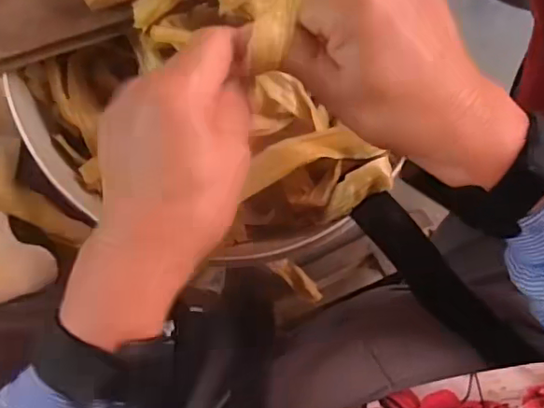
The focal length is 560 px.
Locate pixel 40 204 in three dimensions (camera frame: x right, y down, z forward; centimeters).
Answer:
(-17.4, -0.1, 43.8)

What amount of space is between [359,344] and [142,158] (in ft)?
0.562

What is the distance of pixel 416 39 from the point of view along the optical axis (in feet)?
0.846

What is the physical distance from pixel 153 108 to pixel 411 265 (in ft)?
0.643

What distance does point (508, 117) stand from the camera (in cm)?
26.7

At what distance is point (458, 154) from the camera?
26.2cm

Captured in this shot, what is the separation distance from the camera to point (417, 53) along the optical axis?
25.7 centimetres

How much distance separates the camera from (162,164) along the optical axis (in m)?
0.255

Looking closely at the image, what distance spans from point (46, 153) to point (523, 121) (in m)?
0.316

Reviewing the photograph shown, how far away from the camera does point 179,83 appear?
0.257m

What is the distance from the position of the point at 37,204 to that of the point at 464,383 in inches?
12.97

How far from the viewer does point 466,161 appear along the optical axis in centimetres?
26.3

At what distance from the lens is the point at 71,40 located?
37.6cm

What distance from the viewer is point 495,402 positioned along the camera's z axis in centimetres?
24.2

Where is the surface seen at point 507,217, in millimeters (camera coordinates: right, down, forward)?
(117, 6, 273)

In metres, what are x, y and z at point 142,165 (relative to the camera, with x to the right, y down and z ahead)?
(-0.058, -0.018, 0.258)
